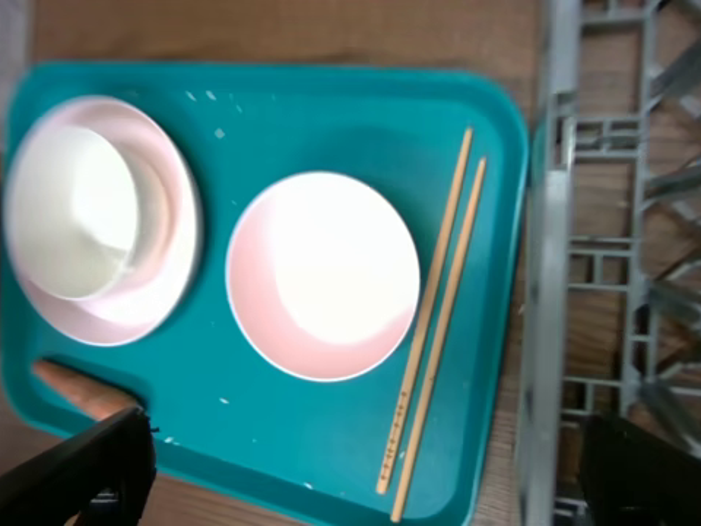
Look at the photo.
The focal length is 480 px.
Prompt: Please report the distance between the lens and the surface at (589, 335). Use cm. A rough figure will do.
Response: Roughly 26 centimeters from the viewpoint.

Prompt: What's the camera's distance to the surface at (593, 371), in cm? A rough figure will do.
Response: Estimated at 26 centimeters.

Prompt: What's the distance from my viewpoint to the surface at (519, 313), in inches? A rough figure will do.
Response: That's 11 inches.

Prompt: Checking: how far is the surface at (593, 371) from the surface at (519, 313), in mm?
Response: They're about 51 millimeters apart.

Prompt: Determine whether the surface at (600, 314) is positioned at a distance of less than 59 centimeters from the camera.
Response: Yes.

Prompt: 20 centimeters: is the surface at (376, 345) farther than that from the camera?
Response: Yes.

